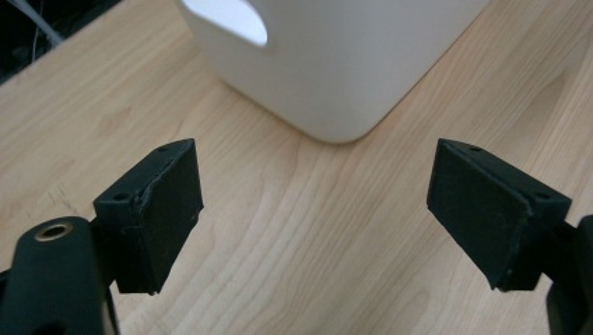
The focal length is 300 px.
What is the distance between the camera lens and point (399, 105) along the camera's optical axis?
0.24 metres

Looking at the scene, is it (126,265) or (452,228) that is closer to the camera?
(126,265)

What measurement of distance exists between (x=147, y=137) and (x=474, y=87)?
0.901ft

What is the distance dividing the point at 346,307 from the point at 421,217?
0.241 ft

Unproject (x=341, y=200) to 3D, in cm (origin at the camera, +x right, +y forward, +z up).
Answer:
(3.1, 20.6, -2.2)

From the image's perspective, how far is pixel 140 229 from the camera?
0.214 feet

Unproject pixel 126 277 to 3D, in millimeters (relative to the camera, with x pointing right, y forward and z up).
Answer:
(-39, 69, -25)

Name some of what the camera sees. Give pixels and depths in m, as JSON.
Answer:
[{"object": "white tub", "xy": [350, 63], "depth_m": 0.159}]

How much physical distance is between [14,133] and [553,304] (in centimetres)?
41.5

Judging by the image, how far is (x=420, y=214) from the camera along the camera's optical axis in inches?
7.62

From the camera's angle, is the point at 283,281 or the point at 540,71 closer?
the point at 283,281

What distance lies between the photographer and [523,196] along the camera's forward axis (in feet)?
0.22

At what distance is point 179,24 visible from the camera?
1.149 ft

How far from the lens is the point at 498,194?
2.82 inches

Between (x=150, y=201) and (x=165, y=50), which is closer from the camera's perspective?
(x=150, y=201)

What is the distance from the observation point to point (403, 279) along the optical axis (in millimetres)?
177

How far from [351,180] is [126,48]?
11.99 inches

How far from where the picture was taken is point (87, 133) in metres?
0.28
